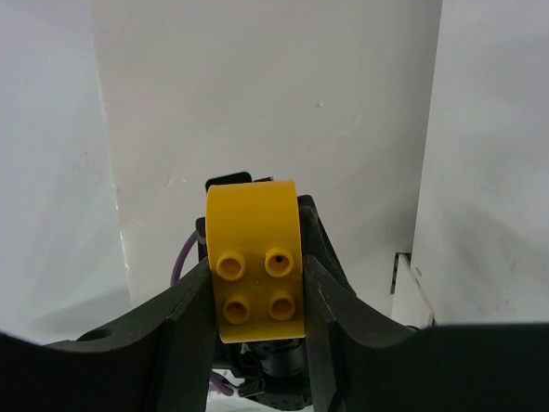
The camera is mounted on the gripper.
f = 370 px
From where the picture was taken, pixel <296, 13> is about 0.585 meters away.
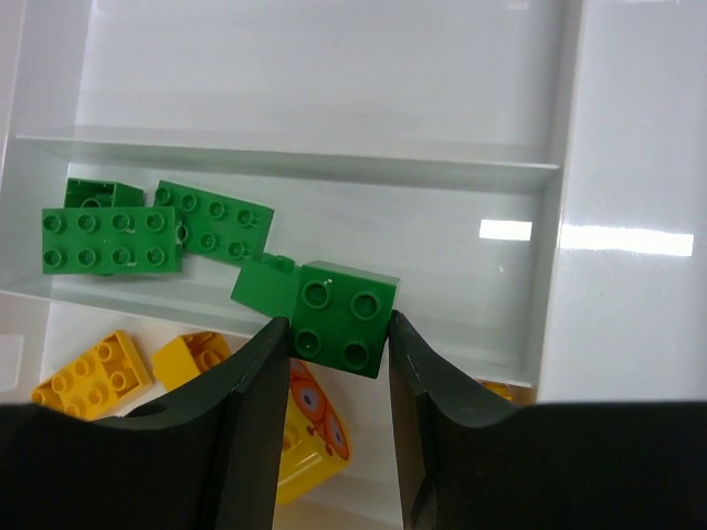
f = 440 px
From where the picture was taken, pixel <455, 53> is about 0.199 meters away.
